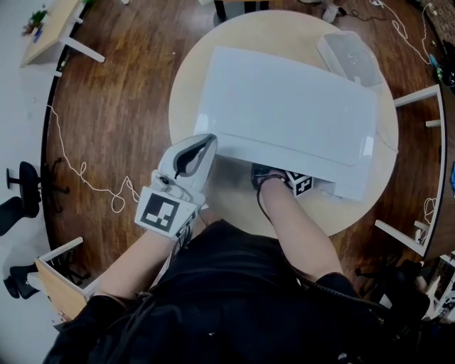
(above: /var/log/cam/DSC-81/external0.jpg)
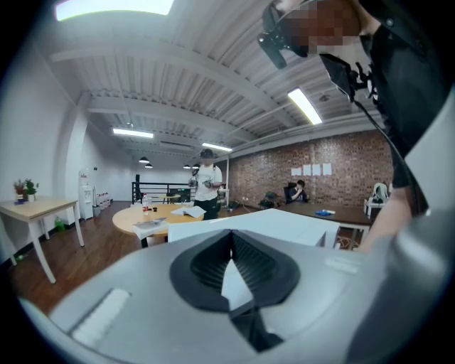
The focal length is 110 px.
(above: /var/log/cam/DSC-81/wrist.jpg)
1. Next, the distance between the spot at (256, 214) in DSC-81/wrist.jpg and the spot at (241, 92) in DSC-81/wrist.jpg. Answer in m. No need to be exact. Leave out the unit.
1.9
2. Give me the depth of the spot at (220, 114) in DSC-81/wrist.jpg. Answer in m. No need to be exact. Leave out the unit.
2.7
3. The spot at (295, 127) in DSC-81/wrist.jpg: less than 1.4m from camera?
No.
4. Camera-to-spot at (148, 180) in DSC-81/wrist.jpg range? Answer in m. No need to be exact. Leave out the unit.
4.3
